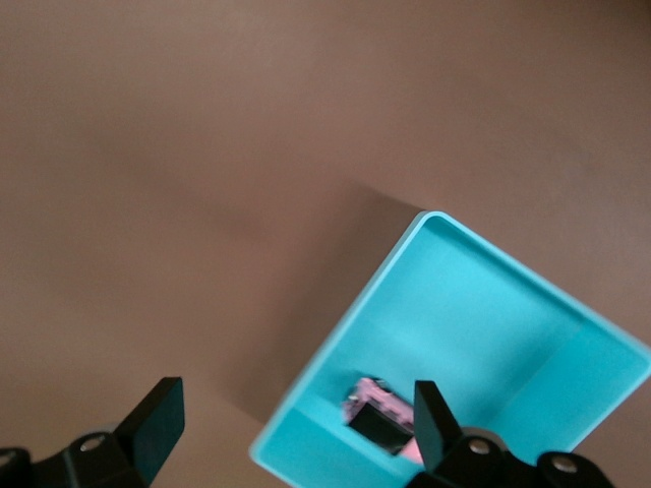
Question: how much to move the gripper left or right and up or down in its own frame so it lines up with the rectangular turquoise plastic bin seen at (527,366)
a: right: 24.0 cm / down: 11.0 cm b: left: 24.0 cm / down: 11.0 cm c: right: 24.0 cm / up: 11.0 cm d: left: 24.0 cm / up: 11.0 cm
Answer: a

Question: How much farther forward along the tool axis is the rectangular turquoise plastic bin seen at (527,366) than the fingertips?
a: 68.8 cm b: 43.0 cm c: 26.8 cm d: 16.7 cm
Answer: c

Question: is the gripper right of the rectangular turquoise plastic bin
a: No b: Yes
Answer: a

